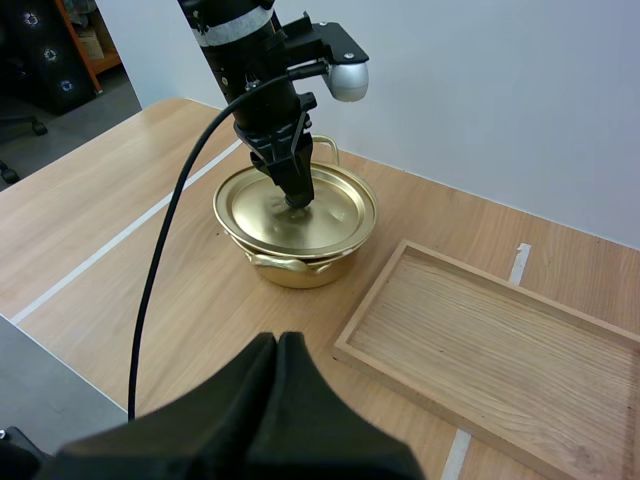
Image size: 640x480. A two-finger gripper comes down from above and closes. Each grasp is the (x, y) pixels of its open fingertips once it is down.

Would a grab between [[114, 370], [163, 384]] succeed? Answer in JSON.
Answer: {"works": true}

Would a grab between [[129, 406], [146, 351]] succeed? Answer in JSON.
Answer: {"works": false, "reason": "finger_hits_object"}

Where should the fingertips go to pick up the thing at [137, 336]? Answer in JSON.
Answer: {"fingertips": [[112, 396], [158, 303]]}

